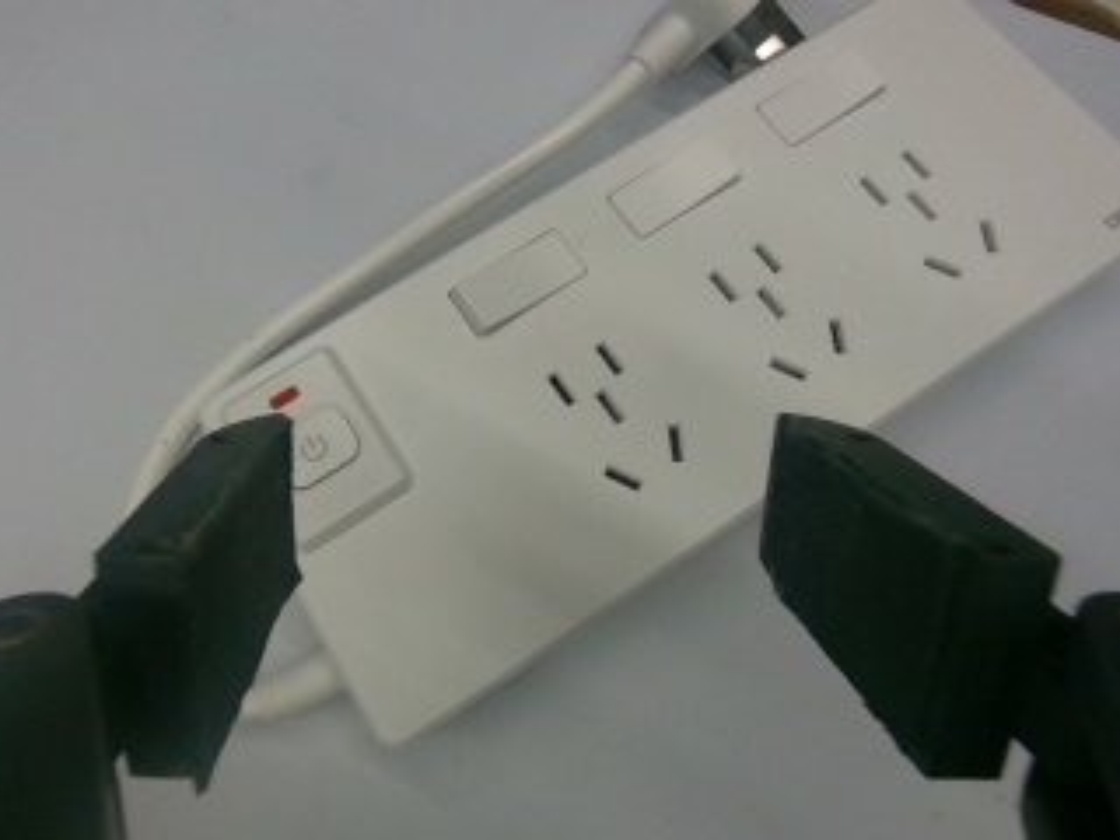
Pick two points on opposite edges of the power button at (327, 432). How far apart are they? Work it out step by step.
Actual size ≈ 1.5 cm
Edges: (327, 407), (327, 477)
Size in pixels = 477 - 407 = 70 px
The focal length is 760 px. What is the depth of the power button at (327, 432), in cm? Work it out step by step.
Distance = focal length × actual size / size in pixels = 760 × 1.5 / 70 = 16.3 cm
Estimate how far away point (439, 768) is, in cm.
16.8
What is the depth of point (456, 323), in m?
0.17
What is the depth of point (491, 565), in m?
0.15
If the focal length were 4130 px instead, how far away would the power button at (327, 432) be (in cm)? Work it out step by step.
Distance = focal length × actual size / size in pixels = 4130 × 1.5 / 70 = 88.5 cm
